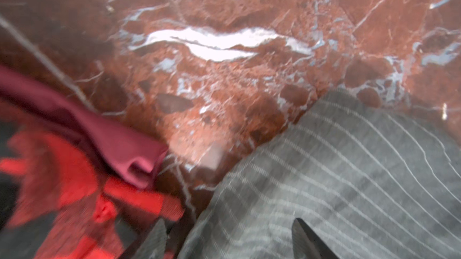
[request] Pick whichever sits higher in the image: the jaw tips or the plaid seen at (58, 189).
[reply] the plaid seen at (58, 189)
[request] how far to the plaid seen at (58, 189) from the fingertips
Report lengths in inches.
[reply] 3.2 in
